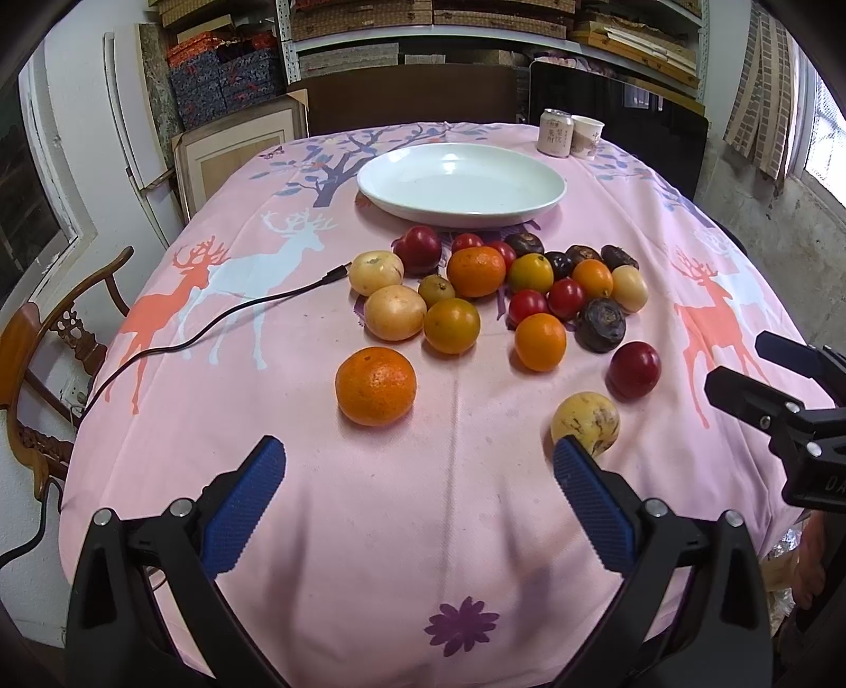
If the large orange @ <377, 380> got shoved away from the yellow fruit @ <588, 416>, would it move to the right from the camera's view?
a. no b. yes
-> a
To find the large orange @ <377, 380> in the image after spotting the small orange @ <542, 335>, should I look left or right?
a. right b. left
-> b
